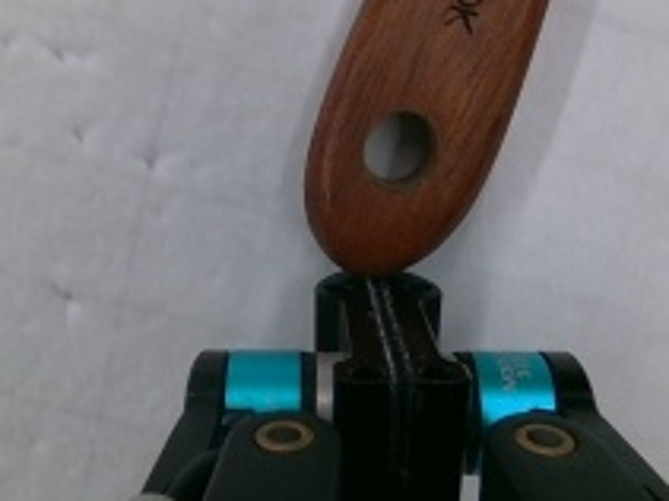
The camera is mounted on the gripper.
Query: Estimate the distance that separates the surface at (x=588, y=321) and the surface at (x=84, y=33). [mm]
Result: 87
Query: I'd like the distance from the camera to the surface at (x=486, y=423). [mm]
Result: 74
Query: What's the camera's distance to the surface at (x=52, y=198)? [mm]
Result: 102
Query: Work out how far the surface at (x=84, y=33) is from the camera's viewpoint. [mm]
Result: 97
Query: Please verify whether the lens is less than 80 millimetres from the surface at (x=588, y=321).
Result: No
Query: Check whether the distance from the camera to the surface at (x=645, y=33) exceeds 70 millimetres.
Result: Yes
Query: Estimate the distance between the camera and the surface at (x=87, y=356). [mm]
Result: 107
